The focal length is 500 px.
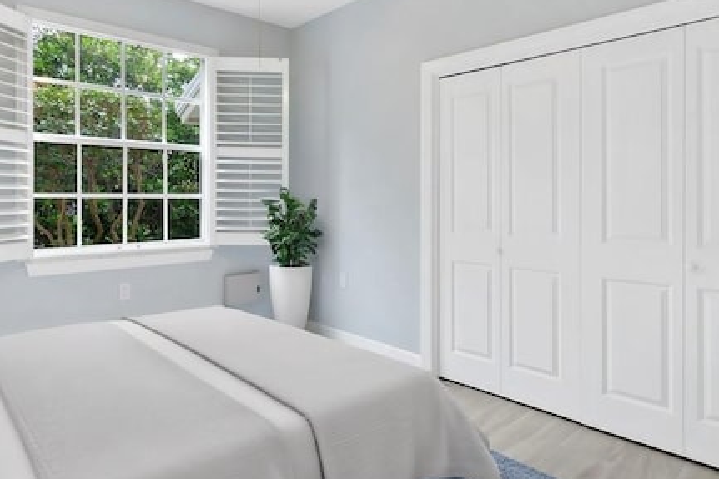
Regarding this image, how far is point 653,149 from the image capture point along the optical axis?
8.38 ft

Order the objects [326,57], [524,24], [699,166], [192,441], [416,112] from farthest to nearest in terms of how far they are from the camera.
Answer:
[326,57] → [416,112] → [524,24] → [699,166] → [192,441]

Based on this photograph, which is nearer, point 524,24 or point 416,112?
point 524,24

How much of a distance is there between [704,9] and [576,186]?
1004mm

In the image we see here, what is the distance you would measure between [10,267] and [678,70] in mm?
4101

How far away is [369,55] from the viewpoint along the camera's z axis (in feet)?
12.9

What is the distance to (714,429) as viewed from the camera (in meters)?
2.48

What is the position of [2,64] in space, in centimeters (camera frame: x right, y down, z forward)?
(-231, -113, 301)

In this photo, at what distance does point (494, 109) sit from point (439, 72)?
519 millimetres

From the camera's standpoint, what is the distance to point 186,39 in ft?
13.1

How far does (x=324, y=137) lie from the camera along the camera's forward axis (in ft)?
14.4

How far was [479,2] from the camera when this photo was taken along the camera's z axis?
10.5ft

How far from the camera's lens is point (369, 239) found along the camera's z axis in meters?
4.07

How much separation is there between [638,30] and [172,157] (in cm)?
348

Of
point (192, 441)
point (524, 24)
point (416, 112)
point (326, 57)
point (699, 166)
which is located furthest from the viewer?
point (326, 57)

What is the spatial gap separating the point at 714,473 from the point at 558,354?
831 mm

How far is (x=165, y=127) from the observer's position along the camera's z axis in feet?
13.4

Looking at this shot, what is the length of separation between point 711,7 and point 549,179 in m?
1.09

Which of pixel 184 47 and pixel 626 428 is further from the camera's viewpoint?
pixel 184 47

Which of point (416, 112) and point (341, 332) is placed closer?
point (416, 112)

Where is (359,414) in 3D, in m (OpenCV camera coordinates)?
(-0.01, 0.59, 1.74)

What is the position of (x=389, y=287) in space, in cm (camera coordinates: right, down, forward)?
(22, 36, 395)

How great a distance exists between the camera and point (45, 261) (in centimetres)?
339
